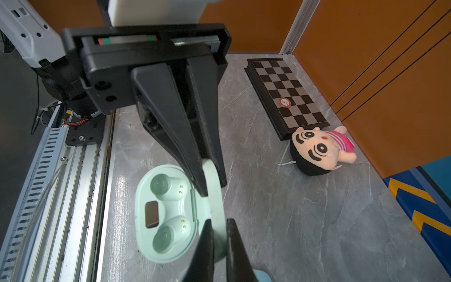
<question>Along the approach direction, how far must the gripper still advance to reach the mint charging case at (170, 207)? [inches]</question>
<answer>roughly 0.6in</answer>
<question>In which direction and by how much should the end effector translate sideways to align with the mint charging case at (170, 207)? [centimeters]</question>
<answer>3.3cm left</answer>
